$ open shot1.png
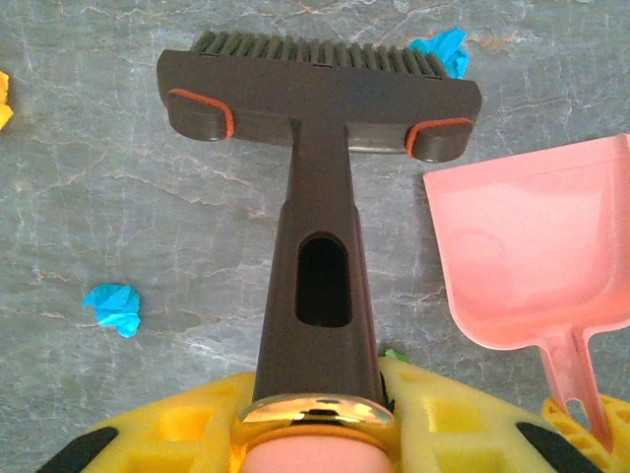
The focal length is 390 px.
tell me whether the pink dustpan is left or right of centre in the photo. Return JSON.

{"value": "right"}

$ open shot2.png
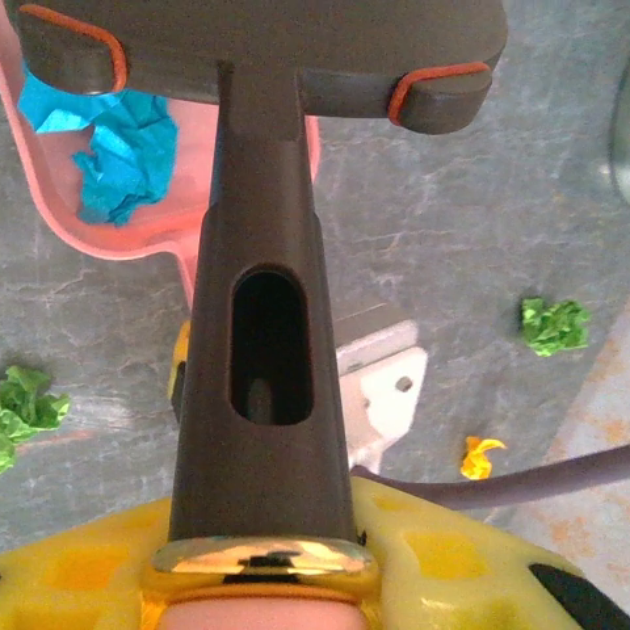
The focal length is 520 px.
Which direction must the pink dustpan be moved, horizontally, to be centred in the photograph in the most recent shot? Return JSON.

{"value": "right"}

